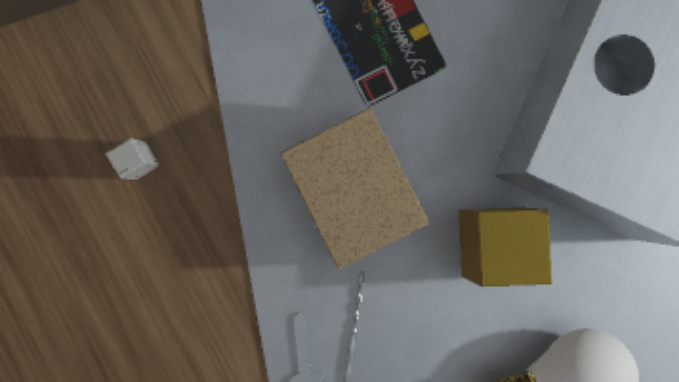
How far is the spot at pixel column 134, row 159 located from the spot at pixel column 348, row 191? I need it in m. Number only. 0.116
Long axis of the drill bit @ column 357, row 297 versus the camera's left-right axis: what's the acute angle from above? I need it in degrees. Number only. 82
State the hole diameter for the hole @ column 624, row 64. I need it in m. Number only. 0.031
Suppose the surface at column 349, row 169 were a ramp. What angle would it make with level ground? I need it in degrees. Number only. 0
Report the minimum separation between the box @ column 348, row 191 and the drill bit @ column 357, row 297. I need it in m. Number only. 0.011
